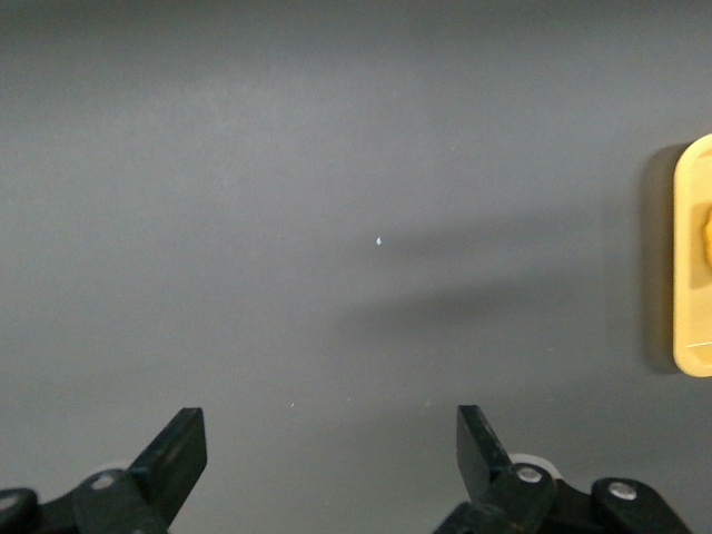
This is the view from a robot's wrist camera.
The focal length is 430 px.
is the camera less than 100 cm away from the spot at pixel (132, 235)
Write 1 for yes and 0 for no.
1
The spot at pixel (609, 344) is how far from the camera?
The spot at pixel (609, 344) sits 49.7 cm from the camera.
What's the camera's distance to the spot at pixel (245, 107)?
The camera's distance to the spot at pixel (245, 107) comes out to 43.0 cm.
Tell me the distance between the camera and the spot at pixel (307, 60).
From the lens, the spot at pixel (307, 60) is about 42.1 cm away.
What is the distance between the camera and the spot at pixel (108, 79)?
Relative to the camera, the spot at pixel (108, 79) sits at a depth of 42.2 cm.
